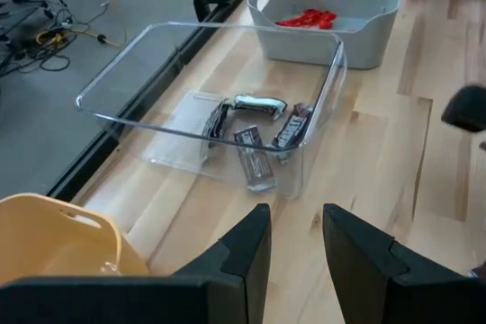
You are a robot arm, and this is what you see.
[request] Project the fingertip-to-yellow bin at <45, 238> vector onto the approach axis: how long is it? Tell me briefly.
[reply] It's 0.141m.
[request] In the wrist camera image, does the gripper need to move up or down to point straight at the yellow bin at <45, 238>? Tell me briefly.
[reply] In the picture, down.
